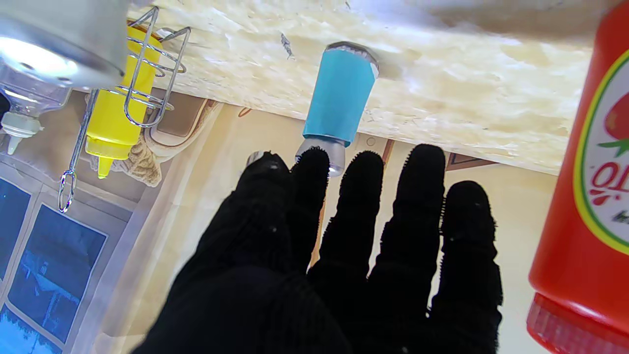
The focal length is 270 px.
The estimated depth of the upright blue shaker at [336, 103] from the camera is 183 millimeters.
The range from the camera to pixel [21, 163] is 631 millimeters.
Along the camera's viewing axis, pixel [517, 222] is 352 millimeters out.
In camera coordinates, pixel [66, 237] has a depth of 548 millimeters.
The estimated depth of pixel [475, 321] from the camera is 96 millimeters.
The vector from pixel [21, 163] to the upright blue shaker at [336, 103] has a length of 842 millimeters.
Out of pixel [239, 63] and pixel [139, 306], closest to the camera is pixel [239, 63].
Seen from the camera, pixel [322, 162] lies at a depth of 127 millimeters.
